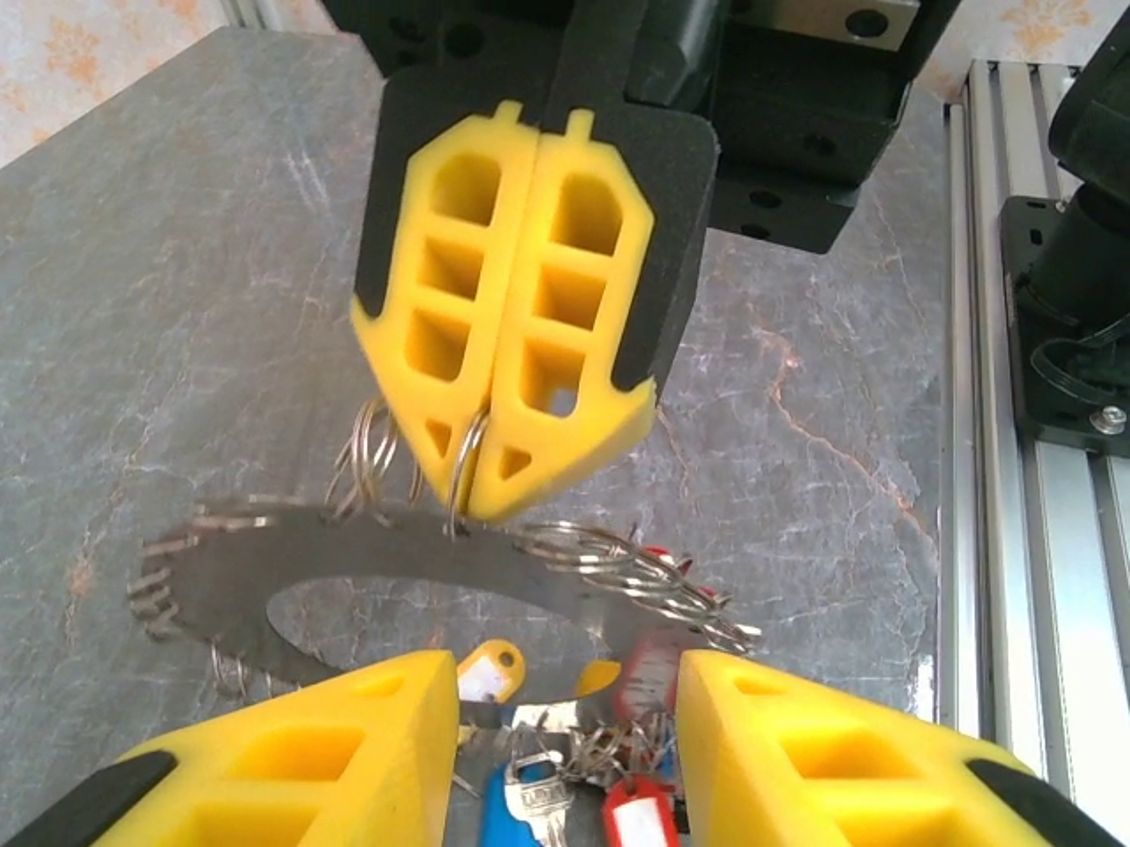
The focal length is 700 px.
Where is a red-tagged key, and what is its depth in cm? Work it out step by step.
Pixel: (638, 816)
Opposite edges: (602, 811), (671, 811)
Apparent size = 671 - 602 = 69 px
Real size ≈ 2.2 cm
Distance = focal length * real size / apparent size = 700 * 2.2 / 69 = 22.3 cm
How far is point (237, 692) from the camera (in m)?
0.273
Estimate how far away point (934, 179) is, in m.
0.471
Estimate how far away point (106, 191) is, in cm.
52.3
